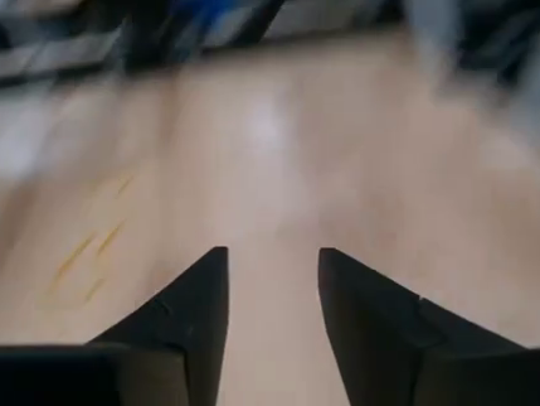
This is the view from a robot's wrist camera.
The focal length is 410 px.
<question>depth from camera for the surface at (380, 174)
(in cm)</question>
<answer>32.9 cm.</answer>
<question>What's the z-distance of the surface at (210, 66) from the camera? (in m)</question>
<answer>The surface at (210, 66) sits about 0.545 m away.</answer>
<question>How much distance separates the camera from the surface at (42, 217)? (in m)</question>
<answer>The surface at (42, 217) sits about 0.323 m away.</answer>
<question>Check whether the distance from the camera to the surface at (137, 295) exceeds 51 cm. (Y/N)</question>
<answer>N</answer>
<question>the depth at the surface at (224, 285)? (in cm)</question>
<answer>Estimated at 9.3 cm.</answer>
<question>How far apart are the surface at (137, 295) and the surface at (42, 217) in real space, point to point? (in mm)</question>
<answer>About 133 mm.</answer>
